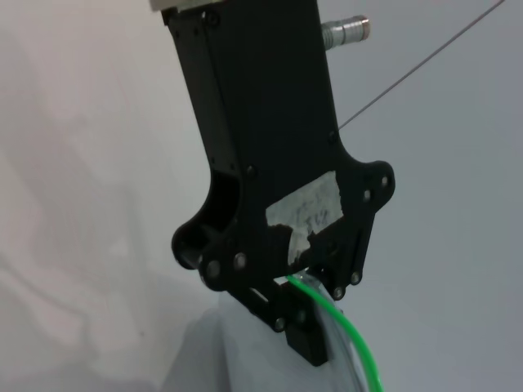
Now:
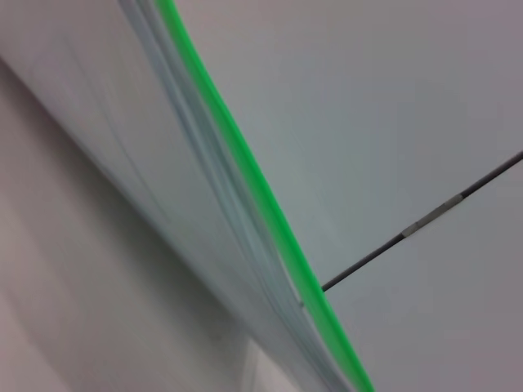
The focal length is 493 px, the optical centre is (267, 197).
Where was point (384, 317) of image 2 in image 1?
out of view
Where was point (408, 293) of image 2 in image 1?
out of view
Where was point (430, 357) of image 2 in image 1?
out of view
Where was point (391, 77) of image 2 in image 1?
out of view
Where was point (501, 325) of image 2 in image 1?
out of view
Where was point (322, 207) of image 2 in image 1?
out of view
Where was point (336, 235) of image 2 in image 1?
out of view
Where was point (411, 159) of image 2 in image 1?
out of view
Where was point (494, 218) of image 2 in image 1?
out of view
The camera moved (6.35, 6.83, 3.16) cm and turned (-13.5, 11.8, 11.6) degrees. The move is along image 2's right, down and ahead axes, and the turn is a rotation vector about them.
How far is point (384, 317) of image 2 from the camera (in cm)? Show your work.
In image 1: out of view, so can't triangulate
Depth by eye ≈ 34.0 cm
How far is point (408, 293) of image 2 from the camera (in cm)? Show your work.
In image 1: out of view, so can't triangulate
Depth by eye ≈ 33.6 cm
